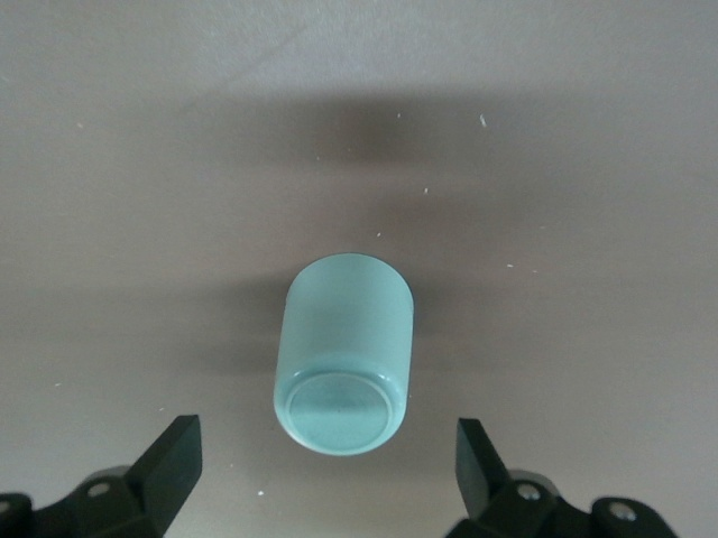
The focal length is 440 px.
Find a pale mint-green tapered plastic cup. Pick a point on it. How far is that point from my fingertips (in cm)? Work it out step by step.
Where the fingertips would meet: pixel (333, 428), depth ≈ 16.4 cm
Pale mint-green tapered plastic cup: pixel (344, 344), depth ≈ 18.0 cm
Ahead = object depth - fingertip depth = 18.0 - 16.4 = 1.6 cm
Right of the fingertips ≈ 0.4 cm
Down from the fingertips ≈ -2.9 cm
Straight-line distance = √(ahead² + right² + down²) = √(1.6² + 0.4² + (-2.9)²) = 3.3 cm
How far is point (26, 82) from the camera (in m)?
0.206
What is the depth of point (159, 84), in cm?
20.5
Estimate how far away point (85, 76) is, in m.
0.204
